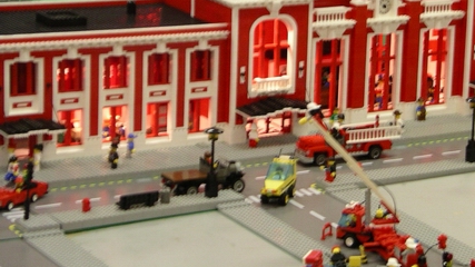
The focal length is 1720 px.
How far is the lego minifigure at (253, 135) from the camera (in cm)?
300.3
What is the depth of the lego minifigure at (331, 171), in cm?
280.8
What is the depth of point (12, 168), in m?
2.720
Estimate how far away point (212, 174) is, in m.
2.692
